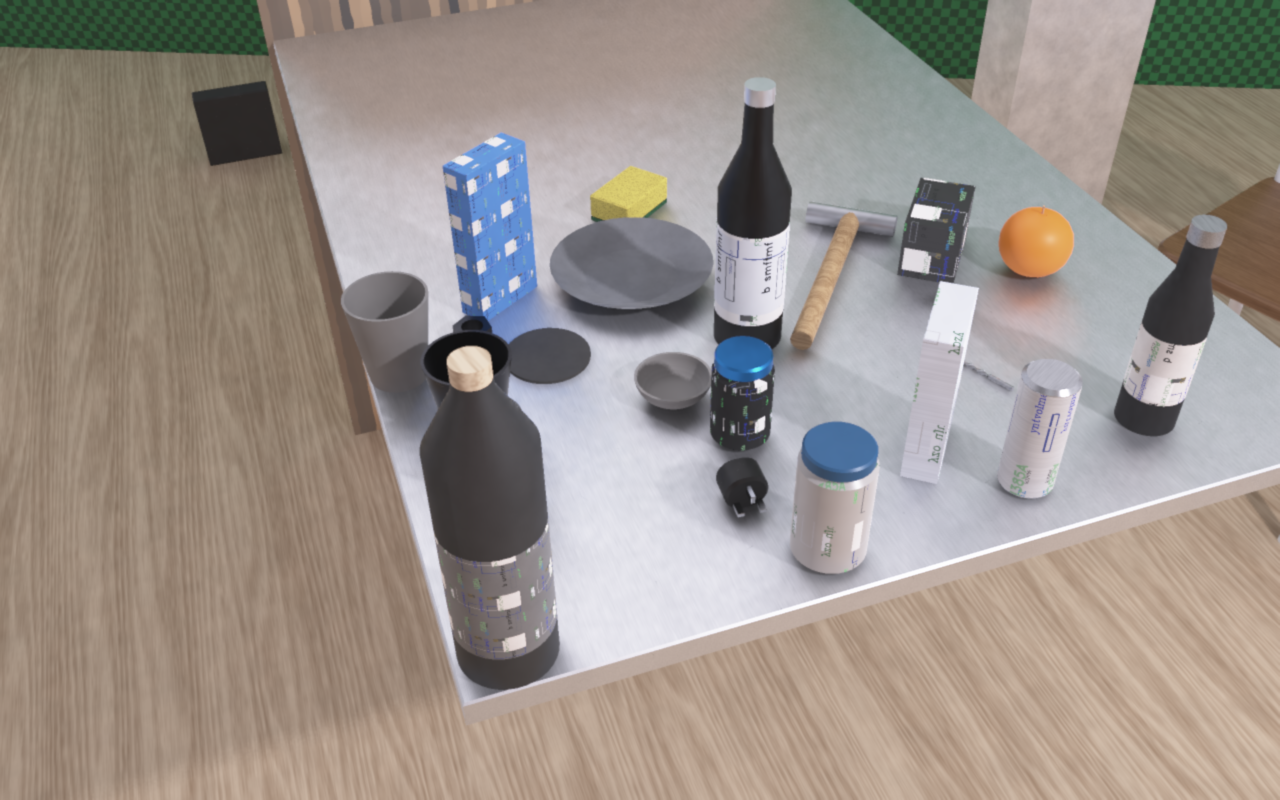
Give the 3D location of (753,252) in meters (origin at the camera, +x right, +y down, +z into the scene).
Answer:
(0.116, -0.151, 1.243)

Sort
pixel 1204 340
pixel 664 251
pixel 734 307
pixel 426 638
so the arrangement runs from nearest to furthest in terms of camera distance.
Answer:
pixel 1204 340
pixel 734 307
pixel 664 251
pixel 426 638

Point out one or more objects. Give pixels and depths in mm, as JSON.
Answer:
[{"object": "plate", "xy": [631, 263], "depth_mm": 1463}, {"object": "jar", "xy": [834, 497], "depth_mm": 1017}]

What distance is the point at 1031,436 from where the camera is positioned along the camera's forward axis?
1.103m

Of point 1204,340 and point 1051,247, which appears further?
point 1051,247

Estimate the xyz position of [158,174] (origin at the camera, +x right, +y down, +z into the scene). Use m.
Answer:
(-1.348, -0.631, 3.393)

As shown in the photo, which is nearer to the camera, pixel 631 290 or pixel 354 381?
pixel 631 290

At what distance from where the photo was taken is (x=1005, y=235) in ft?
4.623

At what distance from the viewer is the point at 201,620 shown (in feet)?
7.108

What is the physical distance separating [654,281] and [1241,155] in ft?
8.572

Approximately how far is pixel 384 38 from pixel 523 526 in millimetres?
1335

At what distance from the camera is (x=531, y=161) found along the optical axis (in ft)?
5.464

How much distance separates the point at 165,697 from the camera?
204.1cm

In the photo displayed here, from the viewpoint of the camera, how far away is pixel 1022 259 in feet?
4.582

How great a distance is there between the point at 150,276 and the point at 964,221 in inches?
89.13

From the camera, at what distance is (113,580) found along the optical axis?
7.357 feet

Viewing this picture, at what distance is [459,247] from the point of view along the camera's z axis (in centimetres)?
133.3

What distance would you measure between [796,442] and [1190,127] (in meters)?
2.824
